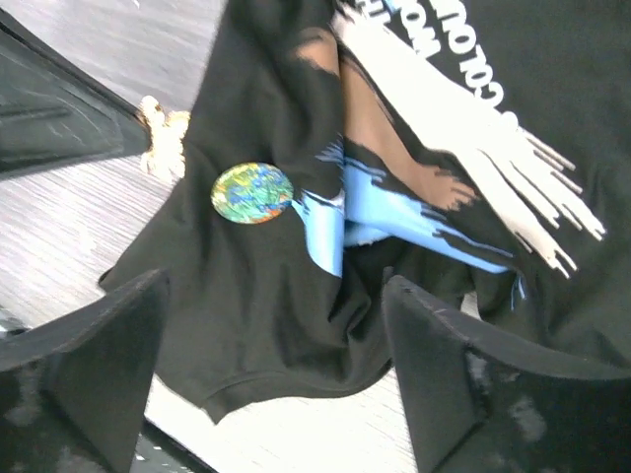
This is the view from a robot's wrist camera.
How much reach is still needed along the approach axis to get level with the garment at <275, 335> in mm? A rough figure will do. 28mm
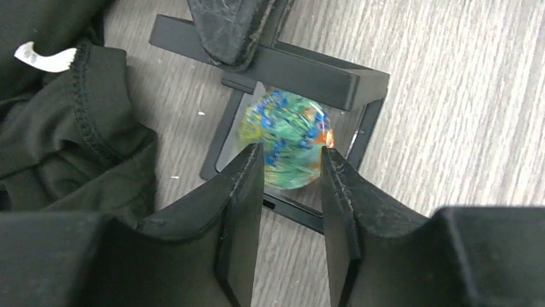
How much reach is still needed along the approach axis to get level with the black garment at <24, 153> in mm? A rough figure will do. 13mm
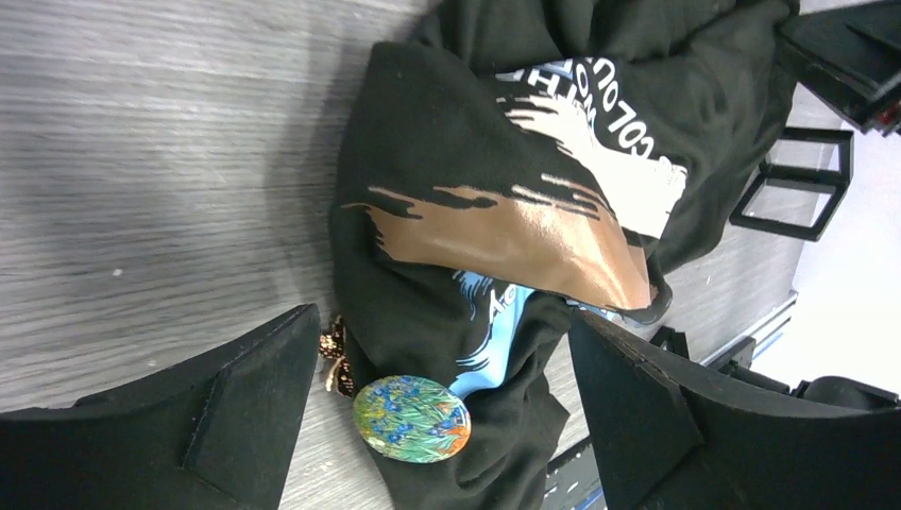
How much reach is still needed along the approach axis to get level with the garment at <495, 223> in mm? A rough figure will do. 15mm
